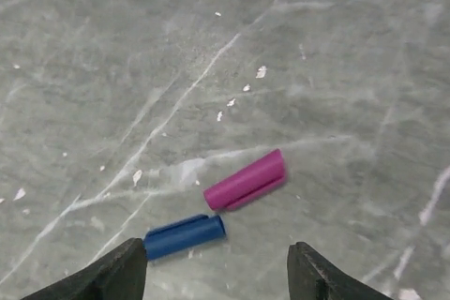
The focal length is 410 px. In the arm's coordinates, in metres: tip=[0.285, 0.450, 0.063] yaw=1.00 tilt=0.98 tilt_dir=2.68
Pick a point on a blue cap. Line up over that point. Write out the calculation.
Blue cap: pixel (199, 230)
Going straight down, the gripper lands at: (238, 249)
Error right in the picture ~ -0.018 m
Error up in the picture ~ 0.009 m
Picture right, in the arm's axes = (cos(yaw), sin(yaw)) = (cos(1.00), sin(1.00)) = (0.540, 0.841)
Picture up, in the arm's axes = (-sin(yaw), cos(yaw)) = (-0.841, 0.540)
Move = error right * picture right + error up * picture up = -0.018 * (0.540, 0.841) + 0.009 * (-0.841, 0.540) = (-0.017, -0.010) m
Goal = tip + move = (0.285, 0.450) + (-0.017, -0.010) = (0.268, 0.440) m
Length of the move = sqrt((-0.017)**2 + (-0.010)**2) = 0.01972 m
Lined up to begin with (within 0.02 m)? 0.01972 < 0.02, so yes
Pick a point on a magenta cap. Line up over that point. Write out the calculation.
Magenta cap: pixel (259, 178)
Going straight down, the gripper lands at: (238, 249)
Error right in the picture ~ 0.012 m
Error up in the picture ~ 0.034 m
Picture right, in the arm's axes = (cos(yaw), sin(yaw)) = (cos(1.00), sin(1.00)) = (0.540, 0.841)
Picture up, in the arm's axes = (-sin(yaw), cos(yaw)) = (-0.841, 0.540)
Move = error right * picture right + error up * picture up = 0.012 * (0.540, 0.841) + 0.034 * (-0.841, 0.540) = (-0.022, 0.028) m
Goal = tip + move = (0.285, 0.450) + (-0.022, 0.028) = (0.263, 0.478) m
Length of the move = sqrt((-0.022)**2 + 0.028**2) = 0.036 m
Lined up to begin with (within 0.02 m)? 0.036 >= 0.02, so no
